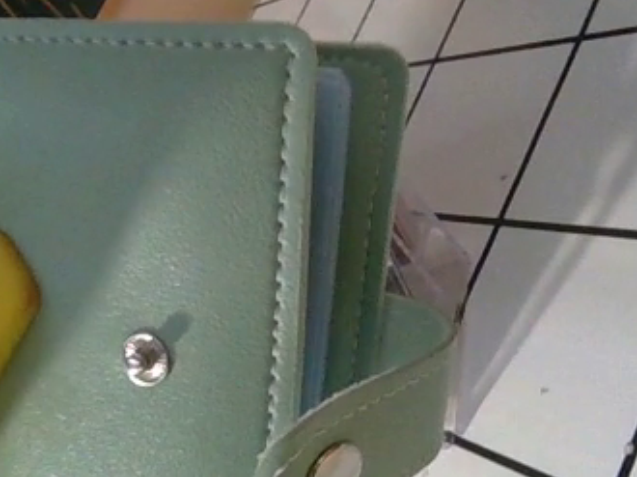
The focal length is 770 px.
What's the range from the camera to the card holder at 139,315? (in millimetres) 117 mm
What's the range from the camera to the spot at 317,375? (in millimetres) 119 mm
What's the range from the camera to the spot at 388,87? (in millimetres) 115 mm
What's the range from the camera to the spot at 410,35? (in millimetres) 501 mm
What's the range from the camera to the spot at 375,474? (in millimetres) 119 mm
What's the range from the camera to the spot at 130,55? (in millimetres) 110 mm
